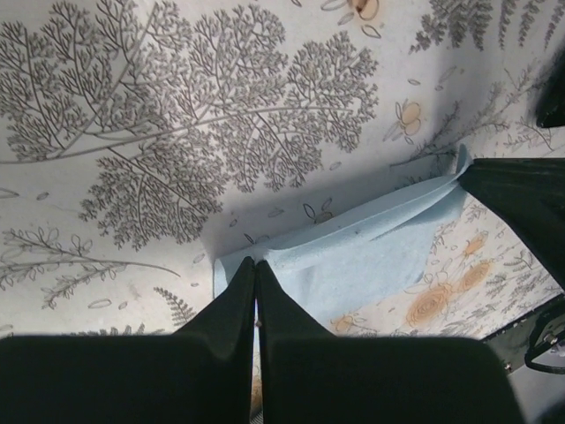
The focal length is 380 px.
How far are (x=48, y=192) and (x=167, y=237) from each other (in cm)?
4.5

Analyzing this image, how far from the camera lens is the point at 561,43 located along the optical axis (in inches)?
7.46

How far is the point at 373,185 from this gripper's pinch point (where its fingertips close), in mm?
73

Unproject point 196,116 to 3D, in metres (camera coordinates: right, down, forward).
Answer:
(-0.029, -0.032, 0.127)

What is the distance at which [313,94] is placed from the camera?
0.469 ft

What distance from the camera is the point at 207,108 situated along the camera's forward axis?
12.7 cm

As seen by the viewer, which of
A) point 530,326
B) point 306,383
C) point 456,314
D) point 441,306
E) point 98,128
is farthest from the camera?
point 530,326

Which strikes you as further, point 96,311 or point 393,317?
point 393,317

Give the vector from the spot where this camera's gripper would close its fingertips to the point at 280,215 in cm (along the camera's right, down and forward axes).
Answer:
(0.9, -1.9, 1.9)

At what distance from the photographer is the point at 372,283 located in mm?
230

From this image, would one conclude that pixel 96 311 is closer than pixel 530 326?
Yes

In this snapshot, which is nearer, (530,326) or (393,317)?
(393,317)

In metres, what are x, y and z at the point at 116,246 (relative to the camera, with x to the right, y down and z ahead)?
(-0.063, 0.013, 0.139)

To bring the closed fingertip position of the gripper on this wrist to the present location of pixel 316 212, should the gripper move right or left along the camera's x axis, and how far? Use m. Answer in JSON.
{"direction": "right", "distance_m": 0.026}

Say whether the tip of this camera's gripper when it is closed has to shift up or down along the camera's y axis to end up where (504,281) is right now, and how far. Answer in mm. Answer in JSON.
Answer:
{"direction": "down", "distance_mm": 36}

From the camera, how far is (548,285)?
36.8 centimetres

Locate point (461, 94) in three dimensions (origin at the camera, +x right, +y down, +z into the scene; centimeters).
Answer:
(8.1, -5.4, 17.8)

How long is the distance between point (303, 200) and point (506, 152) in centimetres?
13.0

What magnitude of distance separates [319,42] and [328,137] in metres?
0.04

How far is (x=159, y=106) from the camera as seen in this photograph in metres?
0.12

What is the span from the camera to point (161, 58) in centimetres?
11.2

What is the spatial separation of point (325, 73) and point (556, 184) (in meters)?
0.10

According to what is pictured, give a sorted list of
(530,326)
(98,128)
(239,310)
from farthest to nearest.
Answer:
(530,326), (98,128), (239,310)

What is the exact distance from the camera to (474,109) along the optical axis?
188 millimetres

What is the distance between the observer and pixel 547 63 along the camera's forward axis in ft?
0.63

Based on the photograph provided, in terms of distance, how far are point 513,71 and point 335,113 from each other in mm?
99

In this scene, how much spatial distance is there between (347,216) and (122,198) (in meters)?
0.10
